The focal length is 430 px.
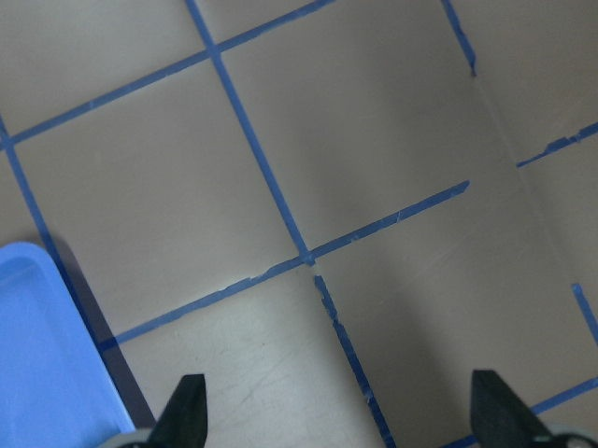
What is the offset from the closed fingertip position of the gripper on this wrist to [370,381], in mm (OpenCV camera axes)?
(58, 103, 285)

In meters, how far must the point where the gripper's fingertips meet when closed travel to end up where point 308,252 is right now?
0.29

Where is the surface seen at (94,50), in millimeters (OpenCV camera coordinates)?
(-218, -185, 456)

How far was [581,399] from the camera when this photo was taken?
1.454 ft

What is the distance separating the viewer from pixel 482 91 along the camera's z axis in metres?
0.45

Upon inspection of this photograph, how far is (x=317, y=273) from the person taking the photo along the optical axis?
1.472ft

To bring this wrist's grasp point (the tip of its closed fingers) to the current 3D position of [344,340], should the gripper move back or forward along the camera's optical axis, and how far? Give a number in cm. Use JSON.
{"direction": "forward", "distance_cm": 28.7}

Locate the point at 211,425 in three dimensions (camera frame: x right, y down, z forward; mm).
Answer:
(-93, 206, 446)

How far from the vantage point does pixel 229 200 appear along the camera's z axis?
45.1cm

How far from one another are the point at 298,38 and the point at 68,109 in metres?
0.25

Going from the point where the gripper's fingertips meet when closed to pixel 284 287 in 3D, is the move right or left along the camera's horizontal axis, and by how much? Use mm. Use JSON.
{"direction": "left", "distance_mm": 30}

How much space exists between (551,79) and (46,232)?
0.55m

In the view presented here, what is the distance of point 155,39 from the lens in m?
0.46

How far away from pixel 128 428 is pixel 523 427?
1.328ft

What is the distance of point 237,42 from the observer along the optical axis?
45.5cm

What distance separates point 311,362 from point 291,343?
28 mm

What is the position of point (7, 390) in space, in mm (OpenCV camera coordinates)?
(-306, 171, 447)

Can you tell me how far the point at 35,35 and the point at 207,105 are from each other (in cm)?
20.0

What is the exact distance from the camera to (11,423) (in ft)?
1.46

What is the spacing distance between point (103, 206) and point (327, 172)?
0.24 meters

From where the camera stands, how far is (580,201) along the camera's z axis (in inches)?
17.63

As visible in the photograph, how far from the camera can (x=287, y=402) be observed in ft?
1.46
